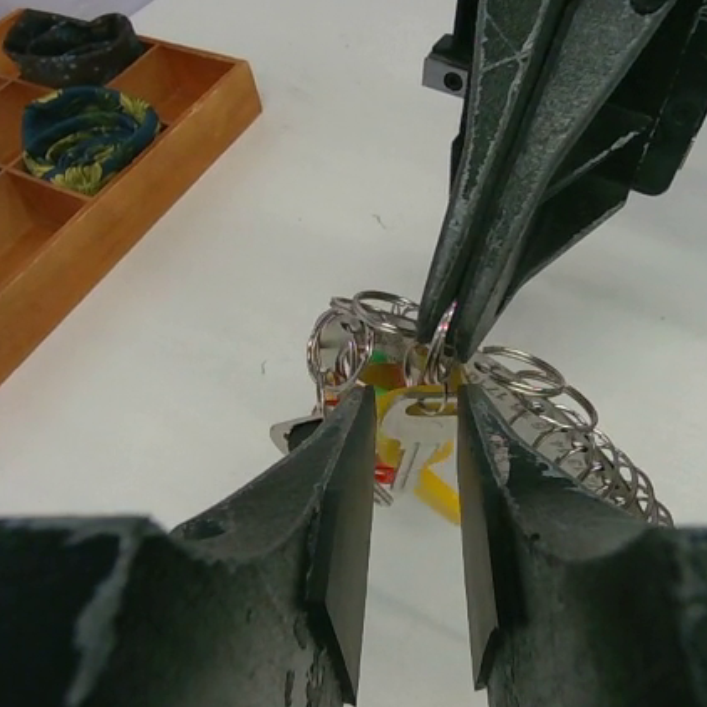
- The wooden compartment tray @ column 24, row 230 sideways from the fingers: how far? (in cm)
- Left 28.6 cm.
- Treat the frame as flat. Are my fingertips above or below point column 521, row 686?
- Above.
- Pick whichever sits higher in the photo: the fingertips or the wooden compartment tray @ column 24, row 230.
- The wooden compartment tray @ column 24, row 230.
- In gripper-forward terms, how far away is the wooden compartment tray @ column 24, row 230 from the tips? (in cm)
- Roughly 26.9 cm.
